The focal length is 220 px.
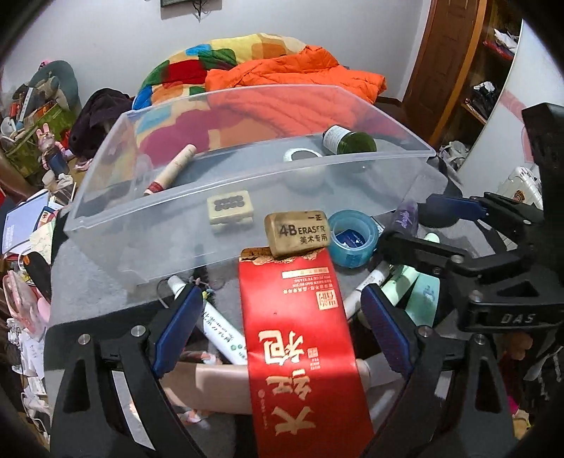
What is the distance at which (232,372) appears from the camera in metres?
0.091

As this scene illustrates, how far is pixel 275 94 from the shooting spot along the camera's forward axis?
8.30 inches

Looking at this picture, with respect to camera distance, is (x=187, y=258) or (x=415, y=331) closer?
(x=415, y=331)

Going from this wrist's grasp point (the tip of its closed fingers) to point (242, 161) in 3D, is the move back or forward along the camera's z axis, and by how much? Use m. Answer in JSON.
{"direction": "forward", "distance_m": 0.095}

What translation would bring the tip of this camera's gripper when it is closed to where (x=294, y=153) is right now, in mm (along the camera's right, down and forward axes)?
(11, -103, 63)

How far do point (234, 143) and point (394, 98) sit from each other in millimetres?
2553

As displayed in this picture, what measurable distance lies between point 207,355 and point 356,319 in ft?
0.310

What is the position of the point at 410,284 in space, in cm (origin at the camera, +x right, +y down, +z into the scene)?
(9.2, 4.1, 13.2)

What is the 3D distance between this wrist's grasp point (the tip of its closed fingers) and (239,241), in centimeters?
3.9

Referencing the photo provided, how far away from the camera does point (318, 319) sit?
0.103 meters

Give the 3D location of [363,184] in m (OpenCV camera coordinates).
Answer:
(0.056, -0.030, 0.140)

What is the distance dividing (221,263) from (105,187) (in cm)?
10.3

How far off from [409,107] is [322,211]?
2526mm

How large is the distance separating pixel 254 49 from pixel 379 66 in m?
1.671

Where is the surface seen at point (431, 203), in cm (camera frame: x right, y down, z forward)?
(13.8, -2.2, 16.5)

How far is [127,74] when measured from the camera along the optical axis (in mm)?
954

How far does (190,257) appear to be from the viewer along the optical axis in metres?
0.131

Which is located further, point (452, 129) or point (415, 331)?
point (452, 129)

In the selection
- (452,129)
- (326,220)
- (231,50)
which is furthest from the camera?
(452,129)

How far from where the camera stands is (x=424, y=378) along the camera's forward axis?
0.142 ft

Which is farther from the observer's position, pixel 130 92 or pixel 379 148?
pixel 130 92

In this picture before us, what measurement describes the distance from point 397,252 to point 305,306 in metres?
0.066

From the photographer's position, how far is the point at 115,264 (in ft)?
0.338

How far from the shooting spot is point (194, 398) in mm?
81

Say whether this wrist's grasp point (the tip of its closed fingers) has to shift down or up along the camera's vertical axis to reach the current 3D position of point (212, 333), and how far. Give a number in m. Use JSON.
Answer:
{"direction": "down", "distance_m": 0.025}

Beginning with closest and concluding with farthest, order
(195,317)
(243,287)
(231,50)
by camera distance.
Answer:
(195,317) → (243,287) → (231,50)

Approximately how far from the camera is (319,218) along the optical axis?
13.5 cm
